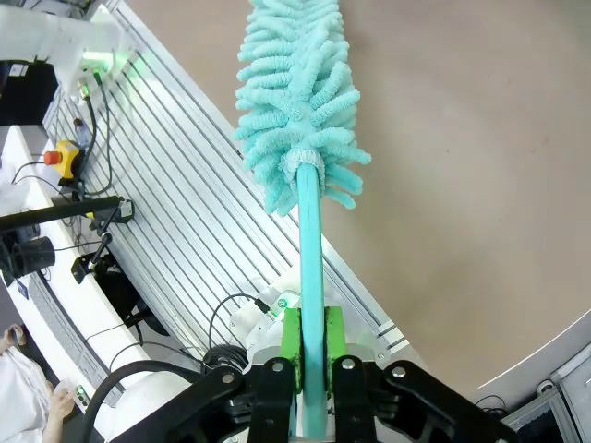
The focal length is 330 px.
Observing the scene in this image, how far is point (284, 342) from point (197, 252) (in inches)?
22.27

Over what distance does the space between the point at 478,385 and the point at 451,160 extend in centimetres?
30.7

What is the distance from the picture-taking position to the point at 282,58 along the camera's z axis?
15.6cm

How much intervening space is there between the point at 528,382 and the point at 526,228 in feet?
4.390

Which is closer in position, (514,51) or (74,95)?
(514,51)

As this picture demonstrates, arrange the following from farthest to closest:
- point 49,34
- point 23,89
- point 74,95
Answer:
point 23,89, point 74,95, point 49,34

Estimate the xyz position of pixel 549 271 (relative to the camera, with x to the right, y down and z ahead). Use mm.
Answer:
(311, 51, 318)

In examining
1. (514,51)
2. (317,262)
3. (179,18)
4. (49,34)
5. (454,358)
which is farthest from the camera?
(49,34)

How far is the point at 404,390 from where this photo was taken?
0.295ft

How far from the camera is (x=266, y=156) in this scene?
15.3 centimetres

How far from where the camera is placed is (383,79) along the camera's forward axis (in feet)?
1.137

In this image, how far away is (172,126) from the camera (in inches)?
24.34

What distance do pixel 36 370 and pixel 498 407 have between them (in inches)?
79.17

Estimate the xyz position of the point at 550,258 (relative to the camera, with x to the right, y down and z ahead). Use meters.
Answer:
(0.309, 0.035, 0.315)

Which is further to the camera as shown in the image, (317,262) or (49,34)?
(49,34)

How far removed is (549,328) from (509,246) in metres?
0.135

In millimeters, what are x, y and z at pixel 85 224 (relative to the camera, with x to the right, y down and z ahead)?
(-523, -12, 727)

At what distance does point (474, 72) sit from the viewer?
1.009 ft

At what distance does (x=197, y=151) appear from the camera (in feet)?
2.001

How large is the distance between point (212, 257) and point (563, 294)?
23.50 inches

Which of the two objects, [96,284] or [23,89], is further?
[23,89]

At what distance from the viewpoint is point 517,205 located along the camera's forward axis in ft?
1.054

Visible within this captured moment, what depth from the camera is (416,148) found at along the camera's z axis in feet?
1.151
